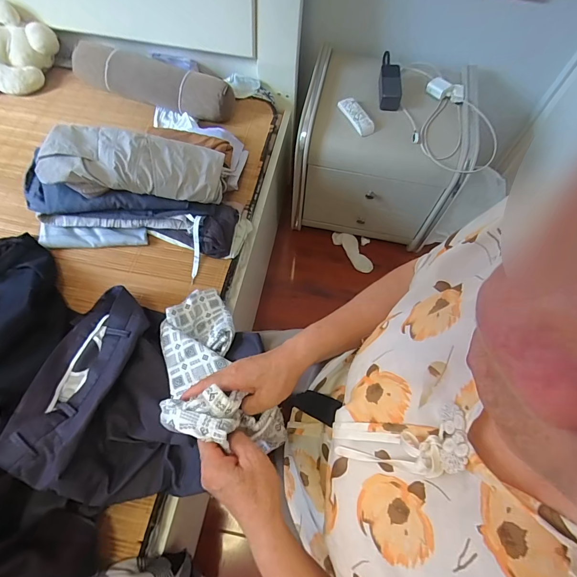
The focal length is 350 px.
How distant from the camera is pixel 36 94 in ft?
3.485

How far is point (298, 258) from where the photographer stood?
1.369 metres

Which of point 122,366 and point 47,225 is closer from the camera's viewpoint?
point 122,366

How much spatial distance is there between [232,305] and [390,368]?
0.551 metres

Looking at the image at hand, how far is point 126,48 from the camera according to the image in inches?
42.41

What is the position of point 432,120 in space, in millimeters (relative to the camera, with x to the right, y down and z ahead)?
(410, -478, 996)

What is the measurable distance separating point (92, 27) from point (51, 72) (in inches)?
7.94

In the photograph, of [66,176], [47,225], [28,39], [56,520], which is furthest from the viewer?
[28,39]

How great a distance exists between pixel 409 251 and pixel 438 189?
1.042 ft

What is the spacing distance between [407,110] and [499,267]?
906 mm

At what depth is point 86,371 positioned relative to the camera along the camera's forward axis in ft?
2.125

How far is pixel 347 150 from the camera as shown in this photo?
99.3cm

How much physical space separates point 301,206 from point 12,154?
84.5cm

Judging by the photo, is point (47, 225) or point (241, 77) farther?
point (241, 77)

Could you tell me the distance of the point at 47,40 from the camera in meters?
1.035

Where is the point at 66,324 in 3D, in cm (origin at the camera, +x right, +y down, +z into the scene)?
(-44.0, 7.2, 69.6)

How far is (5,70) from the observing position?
1.014m

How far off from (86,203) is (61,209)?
55 millimetres

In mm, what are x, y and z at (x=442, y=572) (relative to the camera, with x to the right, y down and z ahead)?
(100, 185, 229)

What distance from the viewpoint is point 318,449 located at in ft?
1.463

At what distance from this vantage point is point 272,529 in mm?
331

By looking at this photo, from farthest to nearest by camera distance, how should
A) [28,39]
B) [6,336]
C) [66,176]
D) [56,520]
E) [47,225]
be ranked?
1. [28,39]
2. [47,225]
3. [66,176]
4. [6,336]
5. [56,520]

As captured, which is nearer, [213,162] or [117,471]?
[117,471]
